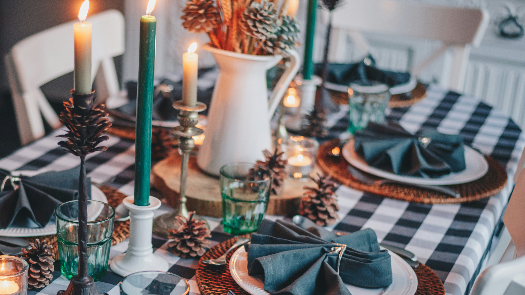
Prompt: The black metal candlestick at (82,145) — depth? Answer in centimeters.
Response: 128.9 cm

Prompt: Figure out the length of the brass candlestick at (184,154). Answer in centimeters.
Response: 20.3 cm

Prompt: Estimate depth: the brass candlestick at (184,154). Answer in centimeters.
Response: 156.2 cm

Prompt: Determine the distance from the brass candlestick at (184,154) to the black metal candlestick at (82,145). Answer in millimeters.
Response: 306 mm

